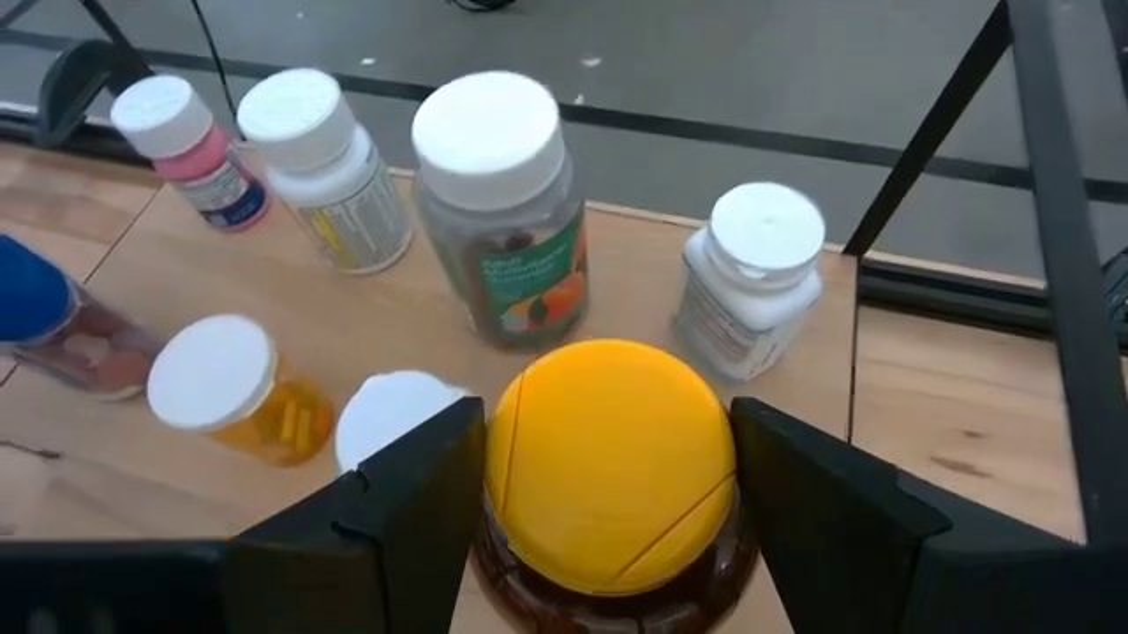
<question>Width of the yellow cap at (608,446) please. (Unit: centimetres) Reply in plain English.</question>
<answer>The yellow cap at (608,446) is roughly 4.1 centimetres across.</answer>
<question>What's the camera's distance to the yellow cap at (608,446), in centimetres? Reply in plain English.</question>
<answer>From the viewpoint of this photo, the yellow cap at (608,446) is 9.4 centimetres away.</answer>
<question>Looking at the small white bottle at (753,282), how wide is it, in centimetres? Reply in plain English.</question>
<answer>The breadth of the small white bottle at (753,282) is about 5.2 centimetres.</answer>
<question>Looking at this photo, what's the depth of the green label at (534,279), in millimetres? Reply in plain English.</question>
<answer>Along the camera's viewing axis, the green label at (534,279) is 223 millimetres out.</answer>
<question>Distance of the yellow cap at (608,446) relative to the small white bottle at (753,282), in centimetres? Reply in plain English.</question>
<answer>The small white bottle at (753,282) and the yellow cap at (608,446) are 12.5 centimetres apart.</answer>
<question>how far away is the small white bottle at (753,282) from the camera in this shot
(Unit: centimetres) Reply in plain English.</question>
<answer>In this image, the depth of the small white bottle at (753,282) is roughly 19.8 centimetres.</answer>
